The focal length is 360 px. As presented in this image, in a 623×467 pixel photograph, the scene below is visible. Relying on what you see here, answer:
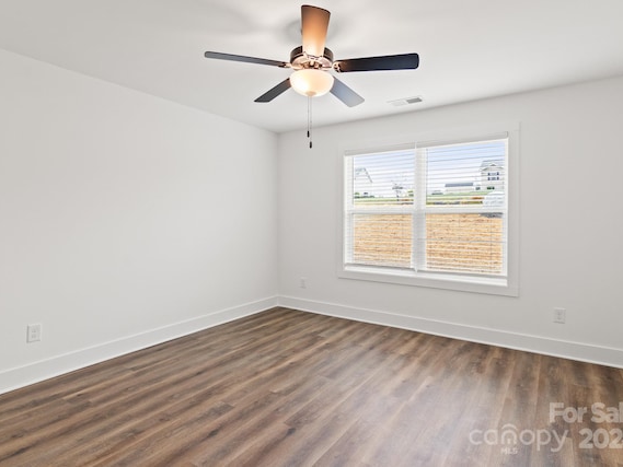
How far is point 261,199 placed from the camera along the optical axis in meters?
4.95

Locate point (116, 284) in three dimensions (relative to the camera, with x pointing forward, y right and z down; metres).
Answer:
(3.35, -1.79, 0.47)

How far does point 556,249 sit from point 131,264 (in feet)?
13.0

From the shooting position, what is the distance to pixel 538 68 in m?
2.90

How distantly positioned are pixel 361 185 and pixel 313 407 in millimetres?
2887

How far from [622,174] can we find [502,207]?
951 millimetres

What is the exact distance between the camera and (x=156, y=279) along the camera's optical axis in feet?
12.1

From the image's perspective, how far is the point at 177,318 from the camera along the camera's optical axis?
12.8ft

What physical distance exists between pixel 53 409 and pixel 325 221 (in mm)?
3341

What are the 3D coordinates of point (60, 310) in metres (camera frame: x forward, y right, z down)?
(2.96, -2.04, 0.62)

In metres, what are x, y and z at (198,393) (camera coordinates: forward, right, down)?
(2.64, -0.82, 1.16)

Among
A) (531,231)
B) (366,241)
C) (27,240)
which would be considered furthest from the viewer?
(366,241)

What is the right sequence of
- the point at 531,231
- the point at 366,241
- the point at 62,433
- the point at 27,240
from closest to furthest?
the point at 62,433
the point at 27,240
the point at 531,231
the point at 366,241

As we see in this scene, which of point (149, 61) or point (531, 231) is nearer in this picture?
point (149, 61)

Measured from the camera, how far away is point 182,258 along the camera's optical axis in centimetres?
394

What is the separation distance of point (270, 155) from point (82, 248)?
272 centimetres

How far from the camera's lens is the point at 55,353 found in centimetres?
292

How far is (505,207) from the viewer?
3.63 meters

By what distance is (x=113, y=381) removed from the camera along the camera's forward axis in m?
2.82

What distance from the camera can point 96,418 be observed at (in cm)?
229

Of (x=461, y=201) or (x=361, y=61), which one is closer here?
(x=361, y=61)

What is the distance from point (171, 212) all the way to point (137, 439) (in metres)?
2.28
